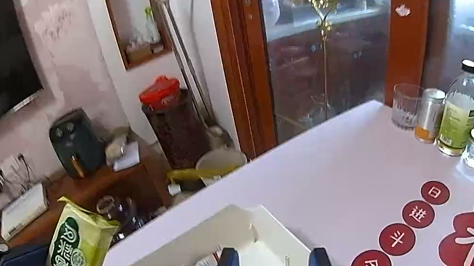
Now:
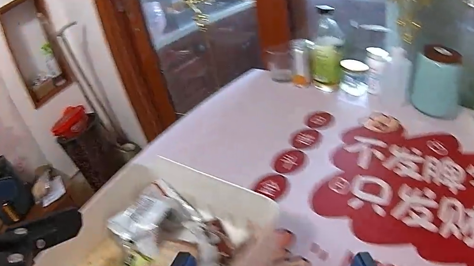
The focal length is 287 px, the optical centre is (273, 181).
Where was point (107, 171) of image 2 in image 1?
[188, 149]
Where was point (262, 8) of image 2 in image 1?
[395, 33]
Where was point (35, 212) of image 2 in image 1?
[103, 174]
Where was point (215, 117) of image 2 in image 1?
[325, 152]
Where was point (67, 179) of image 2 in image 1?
[144, 146]
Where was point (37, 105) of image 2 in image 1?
[128, 67]
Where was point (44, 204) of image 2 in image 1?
[115, 167]
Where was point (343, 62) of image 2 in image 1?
[473, 130]
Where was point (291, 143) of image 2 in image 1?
[402, 216]
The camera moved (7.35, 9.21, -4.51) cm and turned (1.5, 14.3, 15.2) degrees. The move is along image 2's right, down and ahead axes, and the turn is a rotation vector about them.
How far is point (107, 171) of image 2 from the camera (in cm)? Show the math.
In image 1: (188, 149)
Lens distortion: too large to triangulate
Estimated depth ≈ 131.0 cm
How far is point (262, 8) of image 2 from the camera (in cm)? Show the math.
In image 1: (395, 33)
Lens distortion: too large to triangulate
Estimated depth ≈ 64.3 cm
